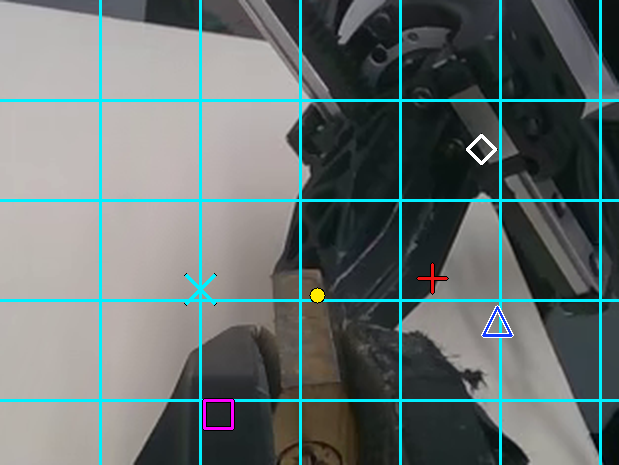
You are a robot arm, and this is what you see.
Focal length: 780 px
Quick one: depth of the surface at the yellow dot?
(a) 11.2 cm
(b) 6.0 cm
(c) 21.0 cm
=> (a)
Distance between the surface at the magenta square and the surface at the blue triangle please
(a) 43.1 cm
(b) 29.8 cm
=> (b)
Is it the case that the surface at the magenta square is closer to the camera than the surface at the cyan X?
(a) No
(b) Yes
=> (b)
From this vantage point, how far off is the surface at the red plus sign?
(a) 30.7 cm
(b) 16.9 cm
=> (b)
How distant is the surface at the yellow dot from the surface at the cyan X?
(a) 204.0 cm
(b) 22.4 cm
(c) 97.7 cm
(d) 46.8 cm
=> (b)
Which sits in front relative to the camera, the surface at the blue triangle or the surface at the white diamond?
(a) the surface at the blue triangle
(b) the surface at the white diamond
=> (b)
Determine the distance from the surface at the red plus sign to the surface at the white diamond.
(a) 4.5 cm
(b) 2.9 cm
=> (b)
